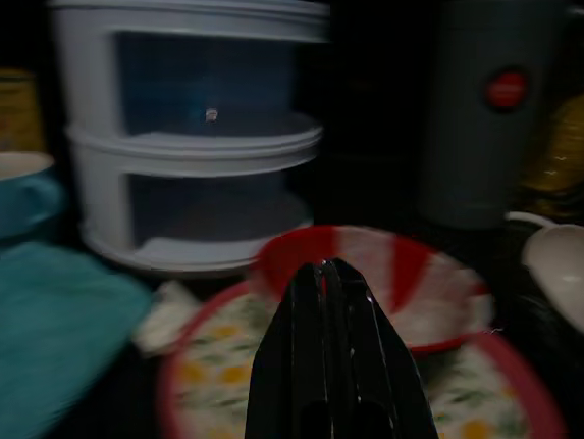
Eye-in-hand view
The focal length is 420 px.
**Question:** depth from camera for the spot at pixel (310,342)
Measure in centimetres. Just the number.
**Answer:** 7.6

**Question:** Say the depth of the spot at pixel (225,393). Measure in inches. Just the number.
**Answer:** 8.9

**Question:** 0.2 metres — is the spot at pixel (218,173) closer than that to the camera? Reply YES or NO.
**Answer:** NO

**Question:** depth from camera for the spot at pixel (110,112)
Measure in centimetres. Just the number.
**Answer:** 29.8

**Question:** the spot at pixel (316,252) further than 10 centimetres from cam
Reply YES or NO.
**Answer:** YES

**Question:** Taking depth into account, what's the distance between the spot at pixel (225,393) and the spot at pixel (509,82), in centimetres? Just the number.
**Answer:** 38.9

